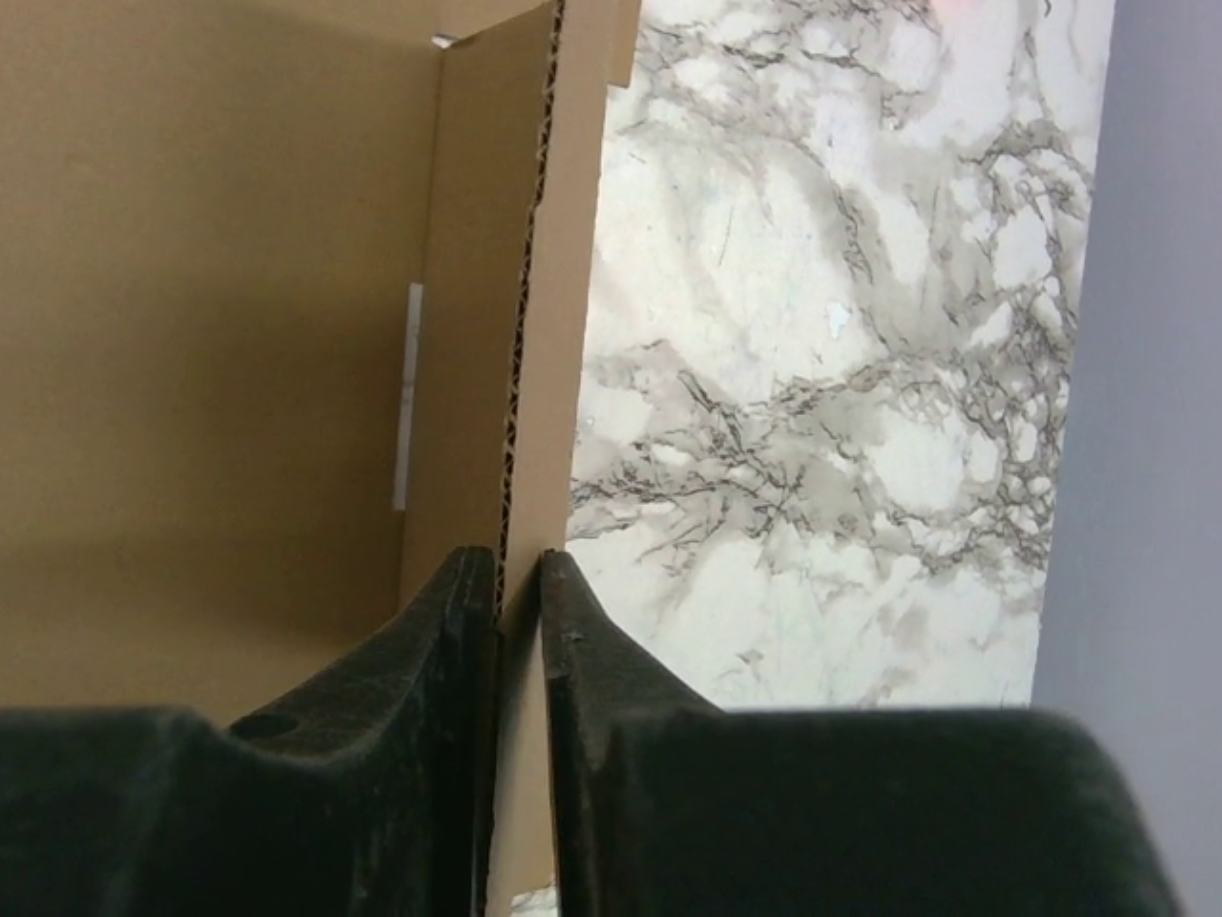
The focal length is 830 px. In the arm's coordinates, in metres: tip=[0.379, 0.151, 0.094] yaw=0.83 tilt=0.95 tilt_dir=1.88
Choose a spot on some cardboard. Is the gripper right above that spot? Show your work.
Cardboard: at (98, 211)
Going straight down, the gripper lands at: (355, 517)
Offset right in the image ≈ -0.056 m
Offset up in the image ≈ 0.070 m
Image right, in the arm's axes = (cos(yaw), sin(yaw)) = (cos(0.83), sin(0.83)) = (0.675, 0.738)
Image up, in the arm's axes = (-sin(yaw), cos(yaw)) = (-0.738, 0.675)
Move = offset right × image right + offset up × image up = -0.056 × (0.675, 0.738) + 0.070 × (-0.738, 0.675) = (-0.089, 0.006) m
Target = tip + move = (0.379, 0.151) + (-0.089, 0.006) = (0.290, 0.157) m
Distance to move = √((-0.089)² + 0.006²) = 0.089 m
Lined up (within 0.02 m)? 0.089 ≥ 0.02, so no
